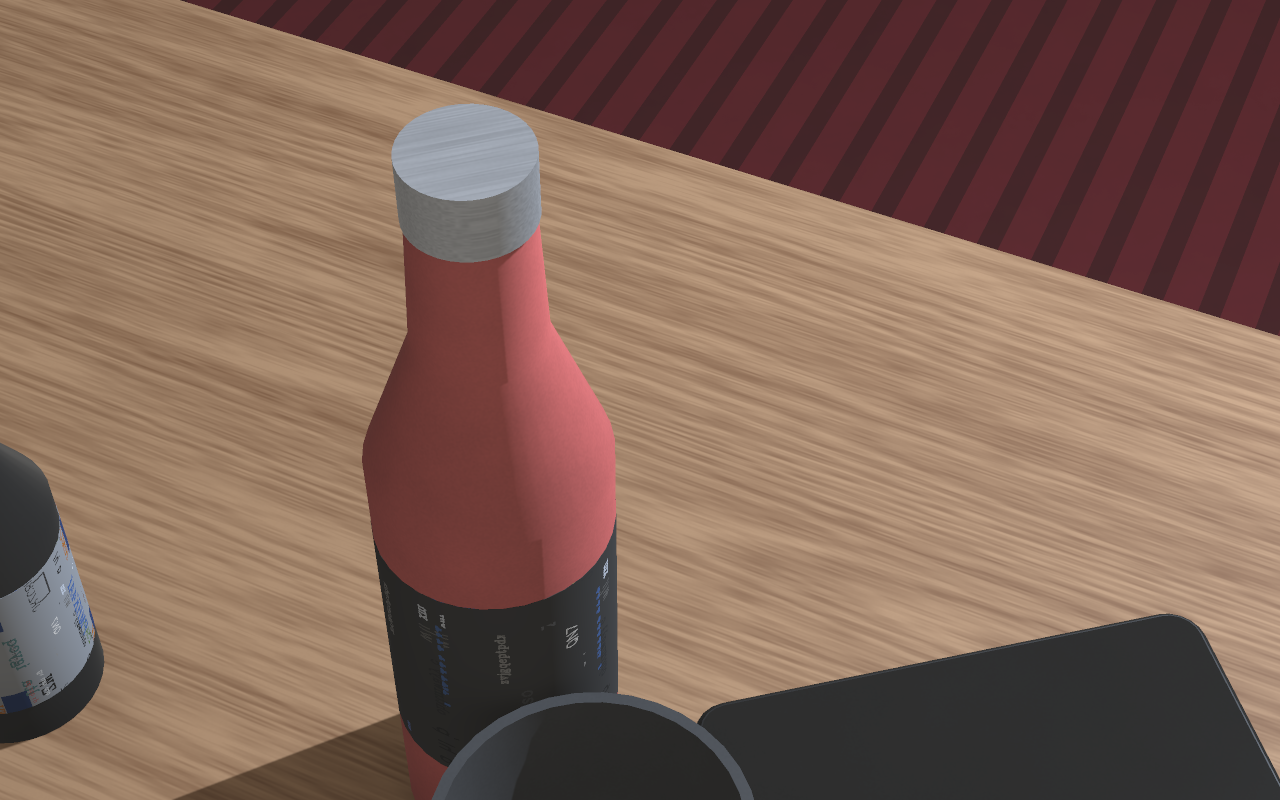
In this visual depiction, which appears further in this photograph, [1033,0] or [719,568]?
[1033,0]

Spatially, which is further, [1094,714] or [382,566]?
[1094,714]

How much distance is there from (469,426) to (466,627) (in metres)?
0.062

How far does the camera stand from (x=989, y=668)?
0.606 metres

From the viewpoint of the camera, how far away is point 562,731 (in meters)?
0.523

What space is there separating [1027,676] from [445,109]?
271 millimetres

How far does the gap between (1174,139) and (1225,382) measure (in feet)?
4.863

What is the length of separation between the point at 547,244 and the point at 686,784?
0.876 ft

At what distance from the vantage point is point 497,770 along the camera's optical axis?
1.702ft

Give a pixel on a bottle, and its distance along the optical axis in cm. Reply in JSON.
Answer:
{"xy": [485, 454], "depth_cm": 46.0}

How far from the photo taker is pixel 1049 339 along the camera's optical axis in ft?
2.320

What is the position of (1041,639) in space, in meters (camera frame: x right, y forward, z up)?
(0.119, 0.614, -0.071)

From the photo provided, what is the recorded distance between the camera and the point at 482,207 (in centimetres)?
41.5

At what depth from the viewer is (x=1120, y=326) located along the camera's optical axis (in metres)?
0.711

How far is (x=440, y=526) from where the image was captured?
470mm

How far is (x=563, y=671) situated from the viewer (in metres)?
0.516

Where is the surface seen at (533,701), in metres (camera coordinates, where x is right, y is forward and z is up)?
(-0.027, 0.519, -0.076)

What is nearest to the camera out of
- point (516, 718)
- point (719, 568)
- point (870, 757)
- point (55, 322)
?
point (516, 718)
